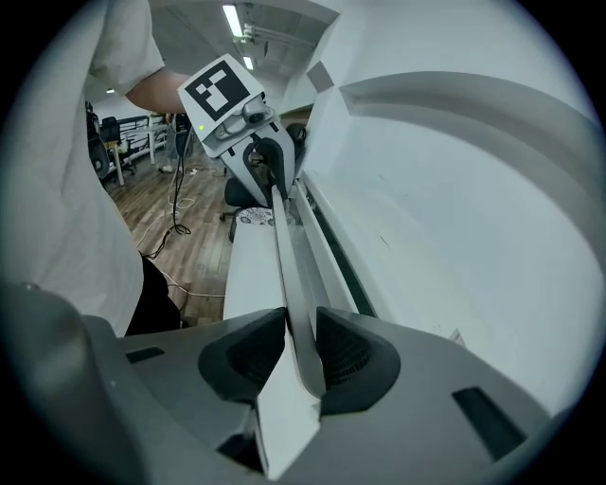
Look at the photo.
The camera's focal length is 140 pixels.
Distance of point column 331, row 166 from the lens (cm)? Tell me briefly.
Point column 331, row 166 sits 103.7 centimeters from the camera.
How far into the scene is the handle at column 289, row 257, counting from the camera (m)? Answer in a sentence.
The z-distance from the camera to the handle at column 289, row 257 is 0.139 meters.
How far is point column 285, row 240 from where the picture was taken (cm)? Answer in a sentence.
Along the camera's viewing axis, point column 285, row 240 is 15.0 centimeters out.
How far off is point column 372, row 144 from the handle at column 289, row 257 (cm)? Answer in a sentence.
The Euclidean distance from the handle at column 289, row 257 to point column 372, row 144 measures 81.9 centimeters.
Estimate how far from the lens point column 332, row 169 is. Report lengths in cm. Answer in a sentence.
Measured from the camera, point column 332, row 169 is 102.2 centimeters away.
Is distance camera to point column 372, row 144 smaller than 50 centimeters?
Nope.
